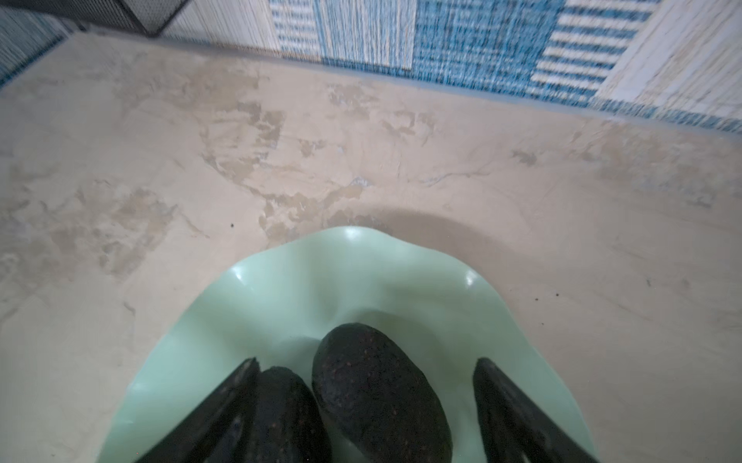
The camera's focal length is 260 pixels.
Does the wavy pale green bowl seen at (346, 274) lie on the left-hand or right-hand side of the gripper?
Left
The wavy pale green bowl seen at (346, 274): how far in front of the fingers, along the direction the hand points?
Roughly 7.3 centimeters
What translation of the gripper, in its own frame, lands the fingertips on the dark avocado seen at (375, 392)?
0.5 centimeters to the right / 4.6 centimeters down / 2.4 centimeters forward
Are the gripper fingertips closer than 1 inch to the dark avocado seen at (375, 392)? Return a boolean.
False
